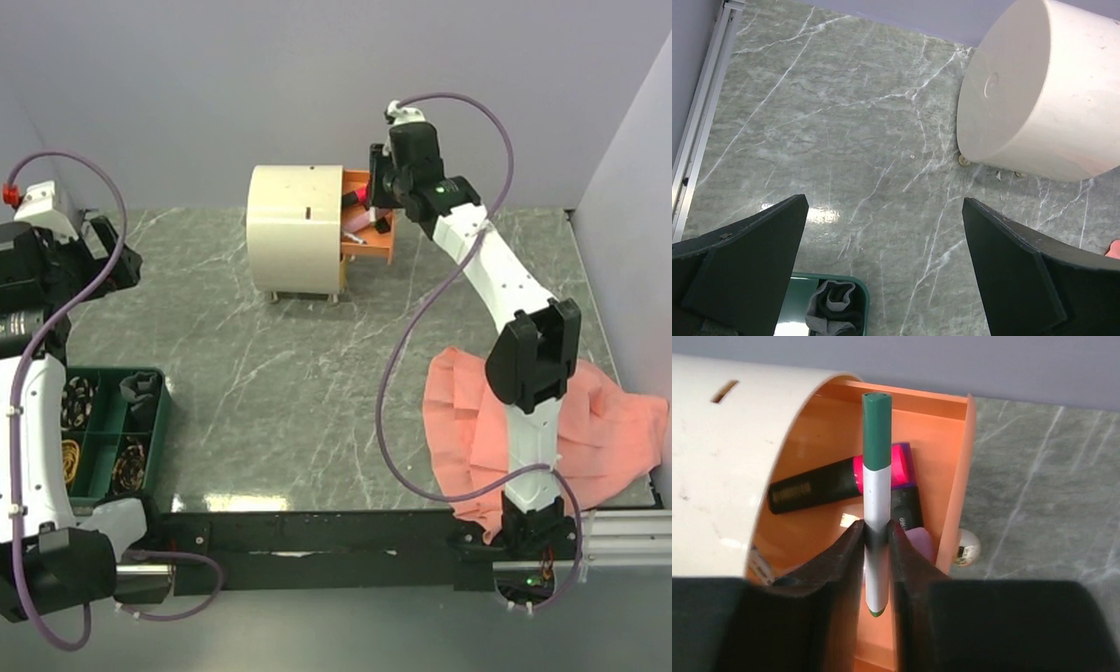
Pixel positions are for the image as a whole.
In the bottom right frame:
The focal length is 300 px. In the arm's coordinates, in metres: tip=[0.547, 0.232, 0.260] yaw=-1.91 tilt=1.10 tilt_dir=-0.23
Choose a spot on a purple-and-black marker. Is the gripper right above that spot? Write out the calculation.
Purple-and-black marker: pixel (905, 504)
Where the gripper would land: (876, 527)
Error right in the picture ≈ 0.008 m
Error up in the picture ≈ 0.020 m
Picture right, in the arm's axes = (cos(yaw), sin(yaw)) = (cos(-1.91), sin(-1.91)) = (-0.333, -0.943)
Picture up, in the arm's axes = (-sin(yaw), cos(yaw)) = (0.943, -0.333)
Move = error right · picture right + error up · picture up = 0.008 · (-0.333, -0.943) + 0.020 · (0.943, -0.333) = (0.016, -0.014) m
Target = tip + move = (0.547, 0.232) + (0.016, -0.014) = (0.563, 0.218) m
Length of the move = √(0.016² + (-0.014)²) = 0.021 m
Lined up (within 0.02 m)? 0.021 ≥ 0.02, so no
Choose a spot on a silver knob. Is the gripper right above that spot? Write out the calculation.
Silver knob: pixel (967, 548)
Where the gripper would land: (876, 527)
Error right in the picture ≈ 0.046 m
Error up in the picture ≈ -0.010 m
Picture right, in the arm's axes = (cos(yaw), sin(yaw)) = (cos(-1.91), sin(-1.91)) = (-0.333, -0.943)
Picture up, in the arm's axes = (-sin(yaw), cos(yaw)) = (0.943, -0.333)
Move = error right · picture right + error up · picture up = 0.046 · (-0.333, -0.943) + (-0.010) · (0.943, -0.333) = (-0.025, -0.040) m
Target = tip + move = (0.547, 0.232) + (-0.025, -0.040) = (0.522, 0.192) m
Length of the move = √((-0.025)² + (-0.040)²) = 0.047 m
Lined up (within 0.02 m)? 0.047 ≥ 0.02, so no
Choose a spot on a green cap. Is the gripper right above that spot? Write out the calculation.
Green cap: pixel (877, 432)
Where the gripper would land: (876, 527)
Error right in the picture ≈ 0.010 m
Error up in the picture ≈ 0.033 m
Picture right, in the arm's axes = (cos(yaw), sin(yaw)) = (cos(-1.91), sin(-1.91)) = (-0.333, -0.943)
Picture up, in the arm's axes = (-sin(yaw), cos(yaw)) = (0.943, -0.333)
Move = error right · picture right + error up · picture up = 0.010 · (-0.333, -0.943) + 0.033 · (0.943, -0.333) = (0.028, -0.020) m
Target = tip + move = (0.547, 0.232) + (0.028, -0.020) = (0.575, 0.212) m
Length of the move = √(0.028² + (-0.020)²) = 0.034 m
Lined up (within 0.02 m)? 0.034 ≥ 0.02, so no
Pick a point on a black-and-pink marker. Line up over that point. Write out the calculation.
Black-and-pink marker: pixel (817, 487)
Where the gripper would land: (876, 527)
Error right in the picture ≈ -0.051 m
Error up in the picture ≈ 0.031 m
Picture right, in the arm's axes = (cos(yaw), sin(yaw)) = (cos(-1.91), sin(-1.91)) = (-0.333, -0.943)
Picture up, in the arm's axes = (-sin(yaw), cos(yaw)) = (0.943, -0.333)
Move = error right · picture right + error up · picture up = -0.051 · (-0.333, -0.943) + 0.031 · (0.943, -0.333) = (0.046, 0.038) m
Target = tip + move = (0.547, 0.232) + (0.046, 0.038) = (0.593, 0.270) m
Length of the move = √(0.046² + 0.038²) = 0.060 m
Lined up before moving (within 0.02 m)? 0.060 ≥ 0.02, so no
